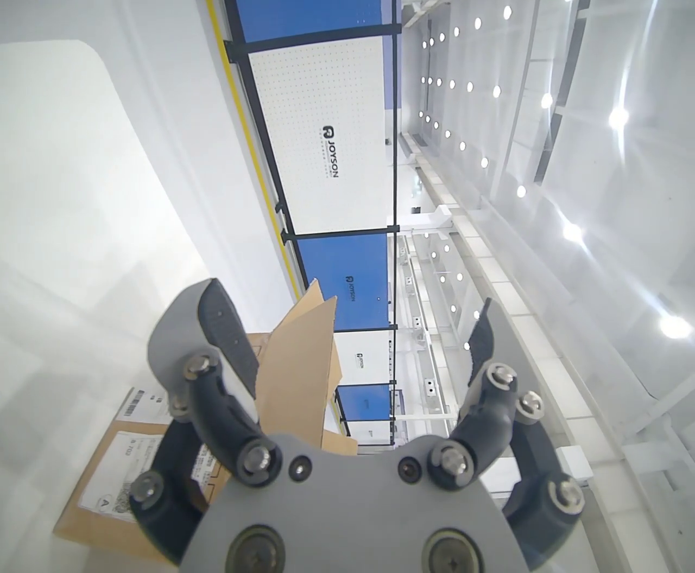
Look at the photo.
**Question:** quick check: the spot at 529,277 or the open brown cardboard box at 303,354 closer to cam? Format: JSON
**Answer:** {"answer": "open brown cardboard box at 303,354"}

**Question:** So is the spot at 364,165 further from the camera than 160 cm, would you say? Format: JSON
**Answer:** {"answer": true}

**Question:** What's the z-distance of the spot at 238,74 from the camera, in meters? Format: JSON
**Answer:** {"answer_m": 1.816}

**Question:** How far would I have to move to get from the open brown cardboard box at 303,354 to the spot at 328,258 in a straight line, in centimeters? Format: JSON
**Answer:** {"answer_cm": 257.3}

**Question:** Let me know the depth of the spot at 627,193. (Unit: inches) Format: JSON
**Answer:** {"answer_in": 165.3}

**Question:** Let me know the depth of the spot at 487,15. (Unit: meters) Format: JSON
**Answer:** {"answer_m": 6.575}

